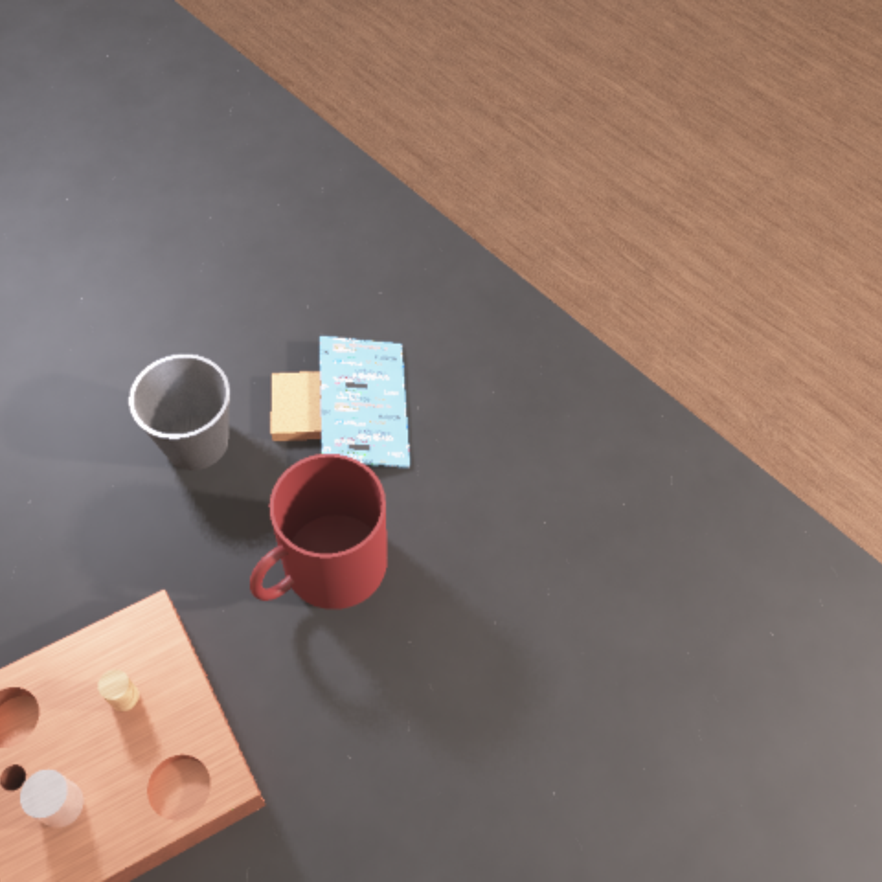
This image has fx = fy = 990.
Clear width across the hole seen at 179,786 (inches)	1.9
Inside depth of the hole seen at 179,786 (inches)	0.6
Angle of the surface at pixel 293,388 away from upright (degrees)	90
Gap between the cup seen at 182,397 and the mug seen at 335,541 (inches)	3.7
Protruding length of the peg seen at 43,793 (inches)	1.6
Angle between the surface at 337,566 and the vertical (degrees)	0
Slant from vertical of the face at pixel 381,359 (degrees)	76
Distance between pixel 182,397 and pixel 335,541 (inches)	7.9
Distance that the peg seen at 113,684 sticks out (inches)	1.3
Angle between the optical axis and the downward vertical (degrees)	30
